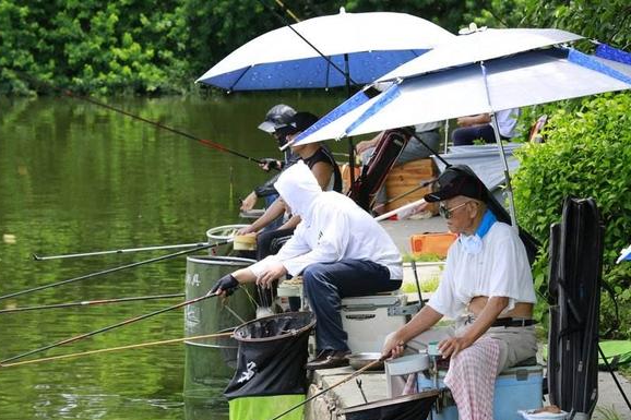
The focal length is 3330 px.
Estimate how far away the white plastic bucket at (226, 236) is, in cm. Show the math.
Opposite edges: (208, 254), (247, 224)
True size ≈ 32.7 cm
Apparent size = √((247 - 208)² + (254 - 224)²) = 49 px
Distance = focal length × true size / apparent size = 3330 × 32.7 / 49 = 2222.3 cm
